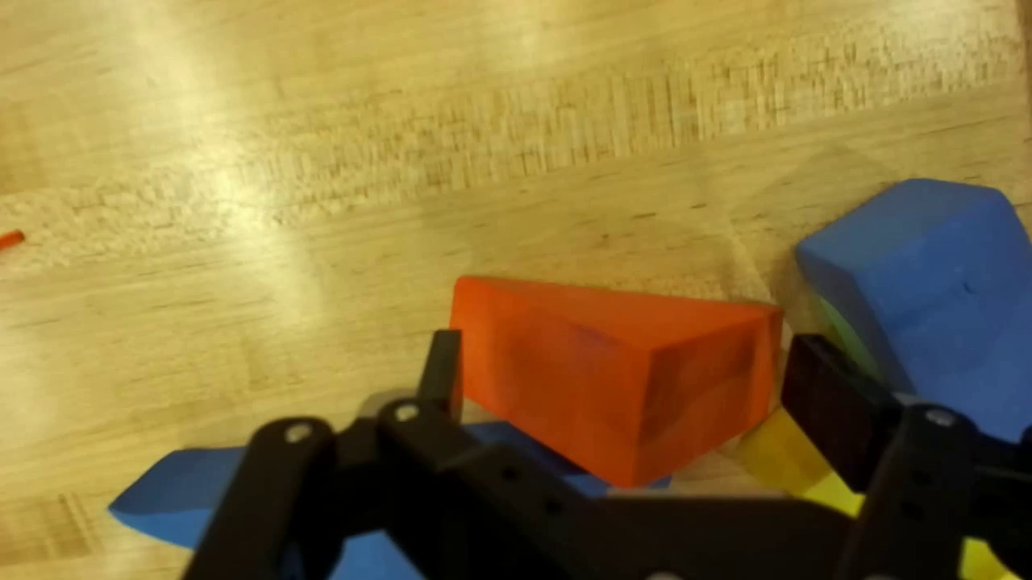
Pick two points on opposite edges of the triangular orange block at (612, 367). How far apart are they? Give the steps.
Physical size ~ 5.6 cm
Edges: (602, 479), (620, 292)
Size in pixels = sqrt((620 - 602)**2 + (479 - 292)**2) = 188 px
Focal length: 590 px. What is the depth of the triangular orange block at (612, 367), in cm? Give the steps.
Distance = focal length * physical size / size in pixels = 590 * 5.6 / 188 = 17.6 cm
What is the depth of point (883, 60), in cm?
16.7
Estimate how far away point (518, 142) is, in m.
0.179
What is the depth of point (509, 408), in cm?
17.3
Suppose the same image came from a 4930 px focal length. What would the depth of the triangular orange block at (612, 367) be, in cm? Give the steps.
Distance = focal length * physical size / size in pixels = 4930 * 5.6 / 188 = 146.9 cm
